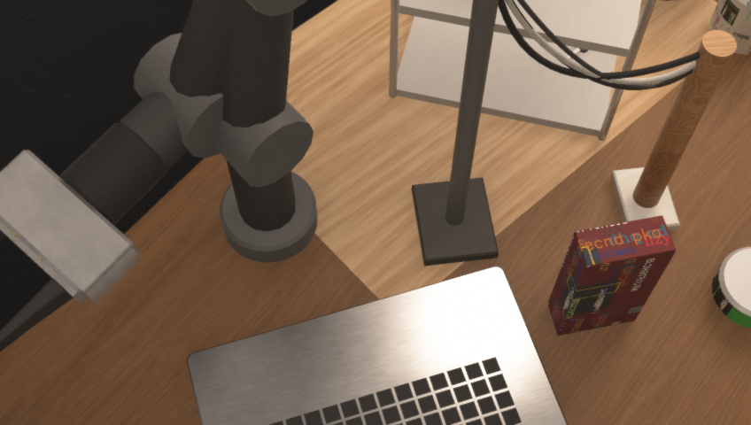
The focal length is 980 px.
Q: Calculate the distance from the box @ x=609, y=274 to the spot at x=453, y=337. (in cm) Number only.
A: 18.8
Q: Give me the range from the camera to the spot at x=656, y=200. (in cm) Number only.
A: 108.9
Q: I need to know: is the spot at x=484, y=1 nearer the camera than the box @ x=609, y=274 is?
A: yes
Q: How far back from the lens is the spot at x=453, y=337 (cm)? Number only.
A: 103.0
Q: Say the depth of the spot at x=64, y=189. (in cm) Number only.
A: 87.3
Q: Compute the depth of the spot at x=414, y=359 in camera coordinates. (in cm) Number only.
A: 101.8
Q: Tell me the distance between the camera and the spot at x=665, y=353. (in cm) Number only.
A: 103.4
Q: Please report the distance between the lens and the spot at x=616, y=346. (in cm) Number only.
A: 103.8
